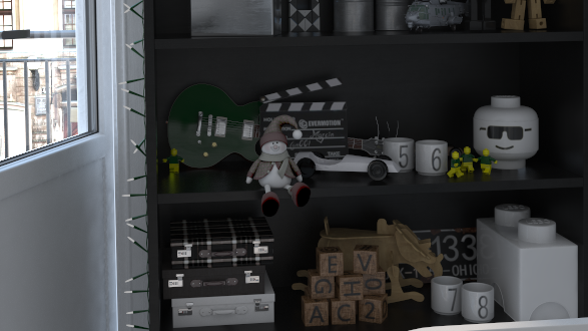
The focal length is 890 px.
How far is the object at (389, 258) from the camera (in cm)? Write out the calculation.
Opposite edges: (324, 225), (423, 296)
Real size ≈ 27.8 cm
Size in pixels = √((423 − 324)² + (296 − 225)²) = 122 px
Distance from the camera = focal length × real size / size in pixels = 890 × 27.8 / 122 = 202.8 cm
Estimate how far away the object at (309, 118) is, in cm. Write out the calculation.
Opposite edges: (259, 117), (346, 117)
Real size ≈ 19.9 cm
Size in pixels = 346 − 259 = 87 px
Distance from the camera = focal length × real size / size in pixels = 890 × 19.9 / 87 = 203.6 cm
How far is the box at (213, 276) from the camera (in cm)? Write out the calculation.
Opposite edges: (161, 280), (265, 275)
Real size ≈ 22.6 cm
Size in pixels = √((265 − 161)² + (280 − 275)²) = 104 px
Distance from the camera = focal length × real size / size in pixels = 890 × 22.6 / 104 = 193.4 cm
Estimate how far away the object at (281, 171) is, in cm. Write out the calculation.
Opposite edges: (284, 115), (297, 207)
Real size ≈ 18.2 cm
Size in pixels = √((297 − 284)² + (207 − 115)²) = 93 px
Distance from the camera = focal length × real size / size in pixels = 890 × 18.2 / 93 = 174.2 cm
